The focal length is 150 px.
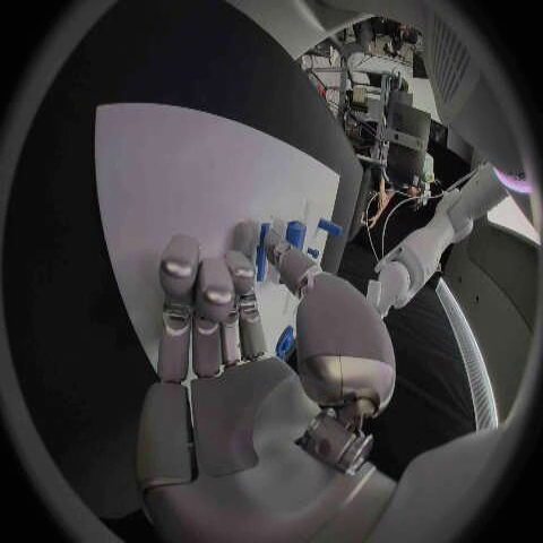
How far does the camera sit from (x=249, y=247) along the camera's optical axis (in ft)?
0.488

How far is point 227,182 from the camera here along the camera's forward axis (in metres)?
0.106

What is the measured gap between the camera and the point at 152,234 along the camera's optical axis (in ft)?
0.247

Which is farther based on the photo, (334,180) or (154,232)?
(334,180)

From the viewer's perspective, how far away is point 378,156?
2.786 feet

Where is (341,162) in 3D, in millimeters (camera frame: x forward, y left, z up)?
(288, -167, 198)

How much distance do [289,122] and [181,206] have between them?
13.0 cm

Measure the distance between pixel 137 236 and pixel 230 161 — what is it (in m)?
0.076

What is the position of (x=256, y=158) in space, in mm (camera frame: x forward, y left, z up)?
(117, 10, 77)

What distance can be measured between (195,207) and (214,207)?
0.62 inches

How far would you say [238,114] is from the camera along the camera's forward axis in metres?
0.090

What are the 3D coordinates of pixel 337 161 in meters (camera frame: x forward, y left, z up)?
(0.270, -0.148, 0.186)

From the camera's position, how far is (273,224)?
0.167 meters

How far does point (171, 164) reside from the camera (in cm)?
7.0

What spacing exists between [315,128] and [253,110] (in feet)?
0.390

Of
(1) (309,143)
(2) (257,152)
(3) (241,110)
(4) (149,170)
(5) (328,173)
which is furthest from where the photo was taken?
(5) (328,173)

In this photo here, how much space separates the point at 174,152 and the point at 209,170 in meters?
0.027

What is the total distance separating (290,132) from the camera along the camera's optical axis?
5.43 inches

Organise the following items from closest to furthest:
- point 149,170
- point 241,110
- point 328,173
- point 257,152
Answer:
point 149,170, point 241,110, point 257,152, point 328,173

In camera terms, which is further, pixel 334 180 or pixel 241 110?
pixel 334 180

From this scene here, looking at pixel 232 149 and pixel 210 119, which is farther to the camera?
pixel 232 149

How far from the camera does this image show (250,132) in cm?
10.3
